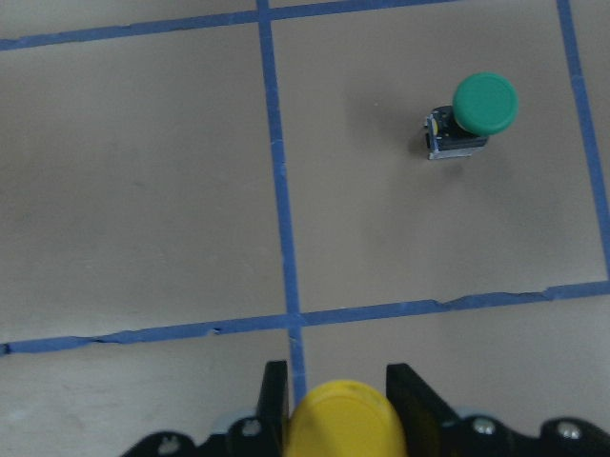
Tell me the width of the green button at <486, 102> in the real world.
Answer:
0.037 metres
Depth reading at the green button at <486, 102>?
Answer:
0.257 metres
For this image, determine the depth of the yellow button at <344, 419>.
Answer:
0.136 metres
